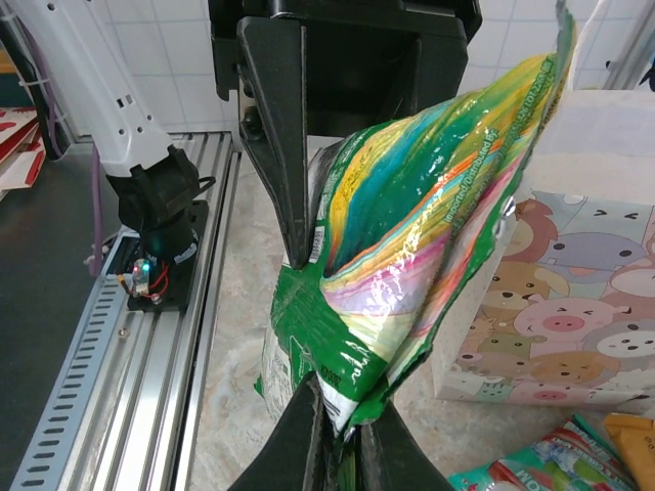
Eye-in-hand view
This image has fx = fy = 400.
In this picture, how far from the camera is the point at <417, 283>? Reply in plain English. 0.069 m from the camera.
Less than 1.2 m between the lens and the point at <248, 257>? yes
Check which of the point at <91, 120> and the point at <368, 291> is farther from the camera. Reply in plain English. The point at <91, 120>.
